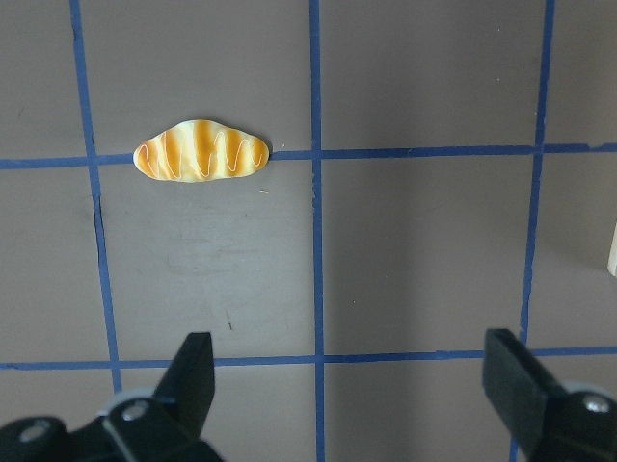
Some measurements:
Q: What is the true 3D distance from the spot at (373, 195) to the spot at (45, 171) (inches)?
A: 14.0 in
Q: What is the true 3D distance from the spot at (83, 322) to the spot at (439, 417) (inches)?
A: 17.3 in
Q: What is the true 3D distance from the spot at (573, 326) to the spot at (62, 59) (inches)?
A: 25.1 in
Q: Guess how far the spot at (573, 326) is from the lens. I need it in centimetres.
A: 53.1 cm
